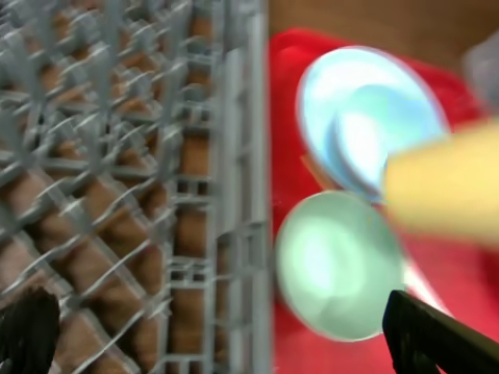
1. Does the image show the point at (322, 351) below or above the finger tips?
Below.
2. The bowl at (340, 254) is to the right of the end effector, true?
Yes.
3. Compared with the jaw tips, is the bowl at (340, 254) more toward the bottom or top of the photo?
Top.
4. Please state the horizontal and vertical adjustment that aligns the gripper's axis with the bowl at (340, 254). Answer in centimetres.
Right by 11.3 centimetres, down by 12.5 centimetres.
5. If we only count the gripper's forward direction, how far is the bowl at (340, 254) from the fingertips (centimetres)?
~19.0 centimetres.
